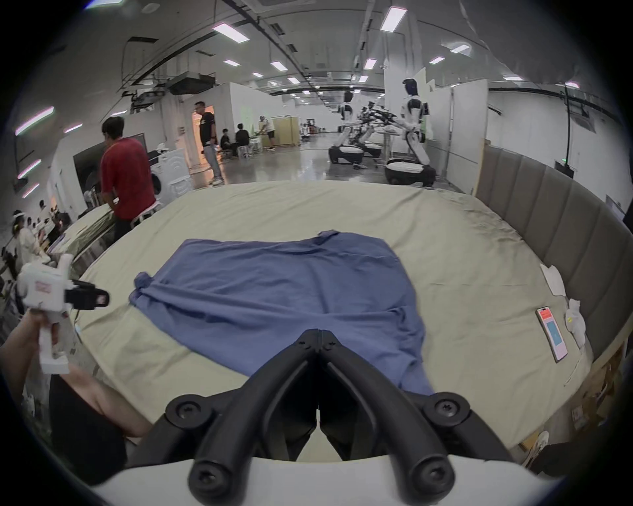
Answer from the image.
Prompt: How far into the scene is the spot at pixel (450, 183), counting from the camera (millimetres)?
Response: The camera is 2566 millimetres from the spot at pixel (450, 183).

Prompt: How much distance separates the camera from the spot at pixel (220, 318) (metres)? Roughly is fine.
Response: Depth: 0.32 metres.

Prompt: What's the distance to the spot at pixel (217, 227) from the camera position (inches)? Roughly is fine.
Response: Around 24 inches.

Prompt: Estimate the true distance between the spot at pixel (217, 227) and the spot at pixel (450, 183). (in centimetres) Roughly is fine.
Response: Straight line: 350 centimetres.

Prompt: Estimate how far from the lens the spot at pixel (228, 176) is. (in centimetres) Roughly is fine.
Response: Roughly 367 centimetres from the viewpoint.

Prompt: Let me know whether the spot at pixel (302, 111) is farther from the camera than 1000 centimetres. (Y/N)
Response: N

